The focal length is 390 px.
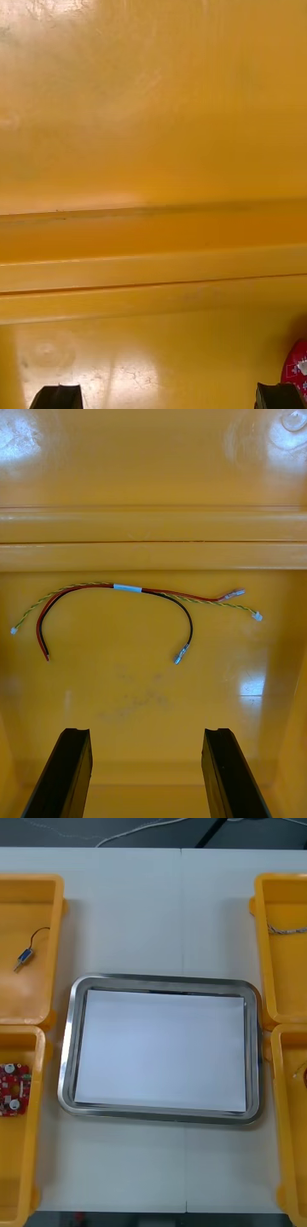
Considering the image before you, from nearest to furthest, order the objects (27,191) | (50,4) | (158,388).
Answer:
(50,4) < (27,191) < (158,388)

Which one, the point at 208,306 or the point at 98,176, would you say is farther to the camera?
the point at 98,176

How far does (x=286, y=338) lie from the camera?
0.256 metres

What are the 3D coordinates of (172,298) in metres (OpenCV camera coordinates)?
(0.009, 0.044, 0.180)

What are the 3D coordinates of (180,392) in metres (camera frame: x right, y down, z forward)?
(0.019, 0.133, 0.266)

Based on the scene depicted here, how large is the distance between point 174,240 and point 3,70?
0.133m

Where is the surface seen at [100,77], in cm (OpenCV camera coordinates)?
(-2.9, -7.0, 21.7)

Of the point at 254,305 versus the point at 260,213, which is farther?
the point at 260,213

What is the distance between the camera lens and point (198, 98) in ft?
0.717

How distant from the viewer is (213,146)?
225mm

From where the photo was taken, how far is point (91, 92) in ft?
0.717

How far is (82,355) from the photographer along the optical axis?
0.260 metres

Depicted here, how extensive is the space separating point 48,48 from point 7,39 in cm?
2.2

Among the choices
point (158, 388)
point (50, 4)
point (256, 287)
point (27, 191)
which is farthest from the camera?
point (158, 388)

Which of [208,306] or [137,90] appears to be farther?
[137,90]

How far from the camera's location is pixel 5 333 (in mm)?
256

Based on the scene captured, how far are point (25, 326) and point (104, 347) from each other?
0.054m

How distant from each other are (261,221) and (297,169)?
49 millimetres

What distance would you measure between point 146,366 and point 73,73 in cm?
19.2

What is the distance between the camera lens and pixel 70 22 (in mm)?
210

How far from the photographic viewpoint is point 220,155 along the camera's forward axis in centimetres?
22.6

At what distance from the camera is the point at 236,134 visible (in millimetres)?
223

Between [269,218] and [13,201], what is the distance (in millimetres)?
149
